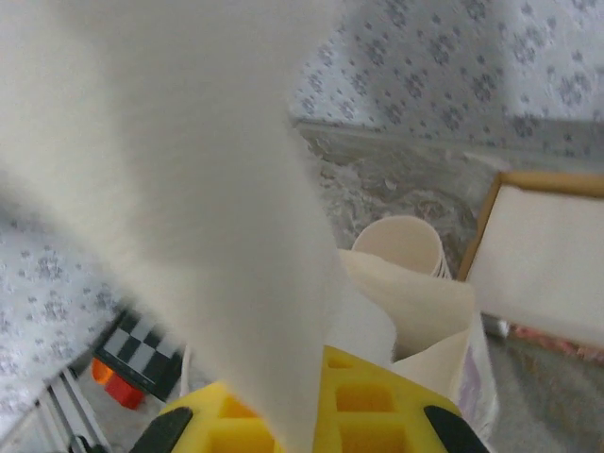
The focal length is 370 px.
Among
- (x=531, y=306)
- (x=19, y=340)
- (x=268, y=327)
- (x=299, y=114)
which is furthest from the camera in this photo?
(x=299, y=114)

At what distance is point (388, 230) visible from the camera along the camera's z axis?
379mm

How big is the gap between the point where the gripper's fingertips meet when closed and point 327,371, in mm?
18

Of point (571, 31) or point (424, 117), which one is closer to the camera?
point (571, 31)

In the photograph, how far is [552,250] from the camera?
0.44 metres

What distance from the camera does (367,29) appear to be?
1.971 ft

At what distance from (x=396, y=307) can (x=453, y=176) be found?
0.41 metres

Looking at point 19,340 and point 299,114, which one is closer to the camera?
point 19,340

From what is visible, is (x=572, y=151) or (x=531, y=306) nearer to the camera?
(x=531, y=306)

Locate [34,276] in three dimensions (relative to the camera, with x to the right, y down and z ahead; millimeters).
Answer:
(-470, 86, 638)

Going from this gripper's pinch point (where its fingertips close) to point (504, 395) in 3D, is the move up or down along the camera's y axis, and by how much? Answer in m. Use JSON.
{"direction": "down", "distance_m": 0.148}

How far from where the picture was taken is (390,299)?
0.27 meters

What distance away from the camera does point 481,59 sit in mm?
526

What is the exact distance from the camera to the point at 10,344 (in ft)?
2.10

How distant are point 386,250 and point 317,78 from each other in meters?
0.51

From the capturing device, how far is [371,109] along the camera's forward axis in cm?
74.2

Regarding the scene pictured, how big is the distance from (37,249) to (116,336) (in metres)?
0.20

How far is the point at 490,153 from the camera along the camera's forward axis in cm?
60.5

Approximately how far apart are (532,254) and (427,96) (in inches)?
12.94

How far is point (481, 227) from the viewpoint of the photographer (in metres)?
0.49

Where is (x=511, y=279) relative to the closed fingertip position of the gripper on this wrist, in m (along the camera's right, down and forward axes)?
(0.248, 0.028, 0.345)

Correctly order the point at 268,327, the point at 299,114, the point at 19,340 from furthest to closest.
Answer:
1. the point at 299,114
2. the point at 19,340
3. the point at 268,327

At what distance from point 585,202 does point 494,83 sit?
213mm

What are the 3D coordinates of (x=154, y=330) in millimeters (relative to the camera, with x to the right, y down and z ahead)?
(-252, 176, 621)

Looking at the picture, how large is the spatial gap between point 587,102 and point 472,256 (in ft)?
0.85

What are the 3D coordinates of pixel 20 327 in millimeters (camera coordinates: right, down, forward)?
(-499, 177, 643)

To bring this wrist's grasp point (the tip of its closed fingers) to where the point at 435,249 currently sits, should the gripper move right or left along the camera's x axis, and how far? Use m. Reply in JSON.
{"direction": "right", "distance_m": 0.120}
